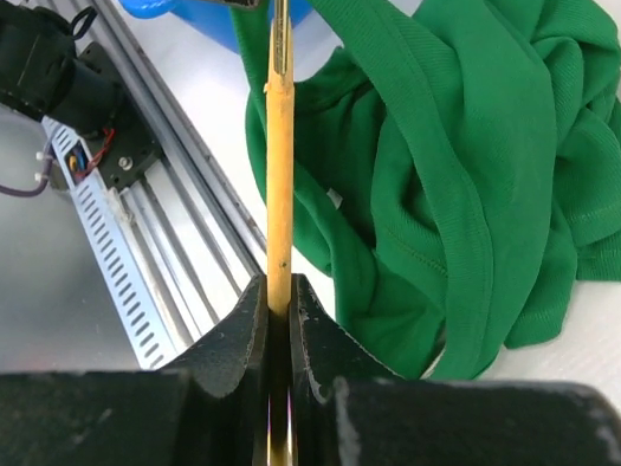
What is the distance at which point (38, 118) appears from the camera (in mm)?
411

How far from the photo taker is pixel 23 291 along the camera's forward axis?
48.5 cm

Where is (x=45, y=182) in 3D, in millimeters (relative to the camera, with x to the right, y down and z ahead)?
(-292, -55, 495)

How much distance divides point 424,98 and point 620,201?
4.87 inches

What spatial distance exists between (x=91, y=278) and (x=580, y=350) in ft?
1.331

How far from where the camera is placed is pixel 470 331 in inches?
10.06

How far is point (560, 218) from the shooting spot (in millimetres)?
256

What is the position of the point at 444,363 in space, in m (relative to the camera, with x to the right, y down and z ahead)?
(0.077, 0.075, 0.271)

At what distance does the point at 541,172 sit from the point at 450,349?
0.356ft

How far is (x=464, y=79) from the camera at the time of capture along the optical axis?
9.43 inches

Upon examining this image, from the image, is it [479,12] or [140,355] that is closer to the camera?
[479,12]

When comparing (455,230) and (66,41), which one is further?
(66,41)

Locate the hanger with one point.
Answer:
(278, 183)

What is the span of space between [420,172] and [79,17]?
0.480 m

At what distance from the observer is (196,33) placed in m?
0.458

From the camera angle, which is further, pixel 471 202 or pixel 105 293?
pixel 105 293

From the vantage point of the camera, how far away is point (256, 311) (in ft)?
0.360

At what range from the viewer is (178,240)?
40.7cm
